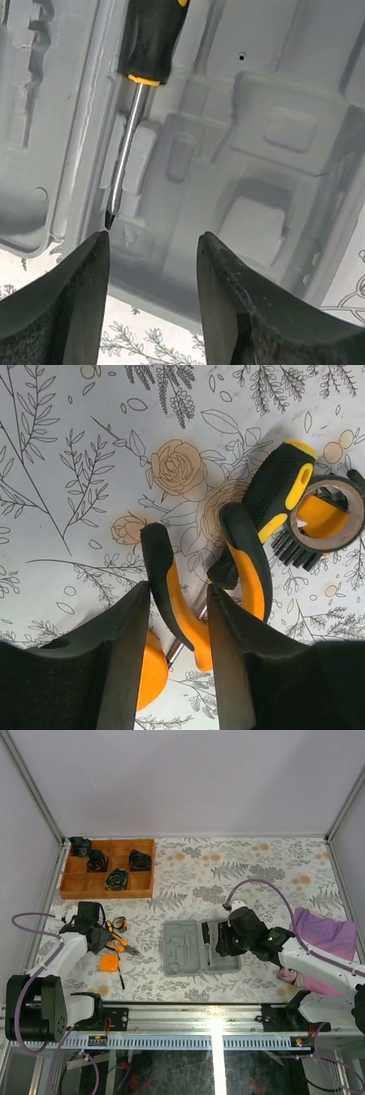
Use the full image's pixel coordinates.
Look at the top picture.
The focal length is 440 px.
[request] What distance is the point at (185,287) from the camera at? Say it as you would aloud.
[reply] twenty-two centimetres
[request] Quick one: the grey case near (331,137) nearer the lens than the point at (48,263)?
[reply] yes
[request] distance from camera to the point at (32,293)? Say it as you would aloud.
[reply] nine centimetres
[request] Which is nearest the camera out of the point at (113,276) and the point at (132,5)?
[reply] the point at (132,5)
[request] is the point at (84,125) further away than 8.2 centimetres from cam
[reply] yes
